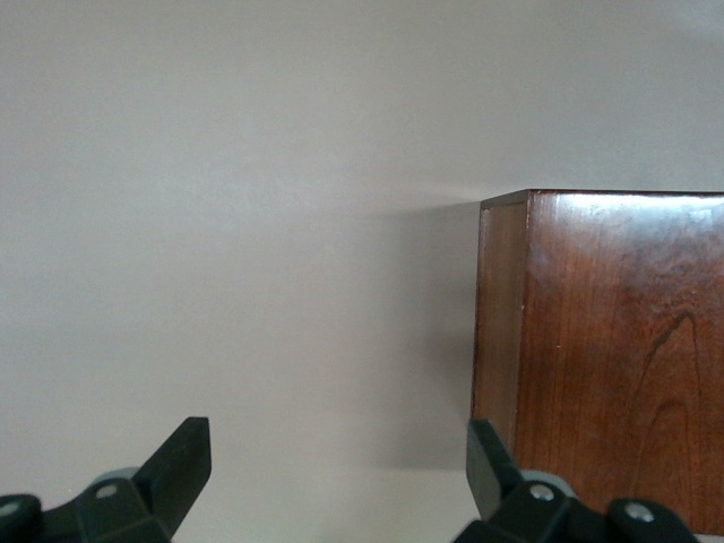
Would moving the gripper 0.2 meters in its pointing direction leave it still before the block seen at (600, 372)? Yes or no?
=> Yes.
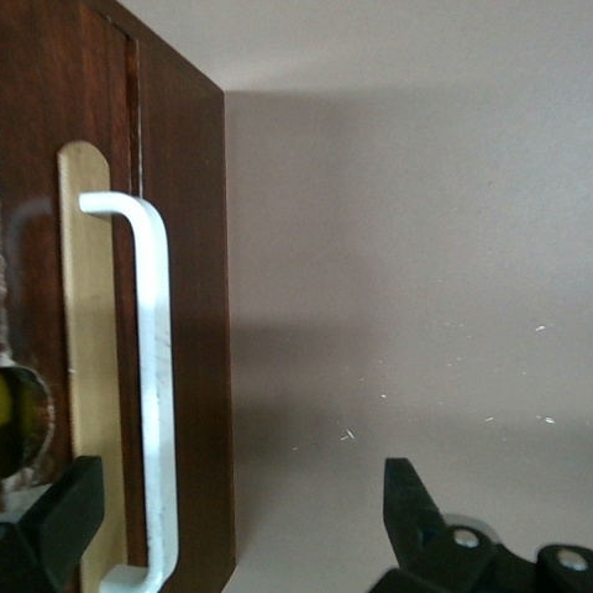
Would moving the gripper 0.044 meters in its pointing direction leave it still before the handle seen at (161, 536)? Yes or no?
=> No.
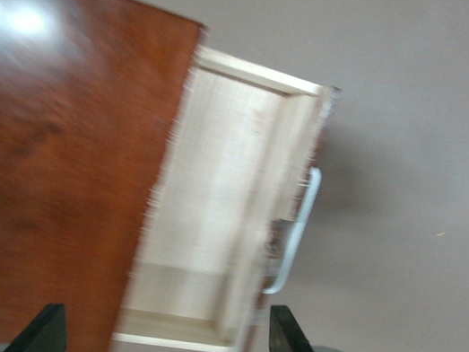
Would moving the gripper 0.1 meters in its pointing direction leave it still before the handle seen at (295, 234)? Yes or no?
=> Yes.
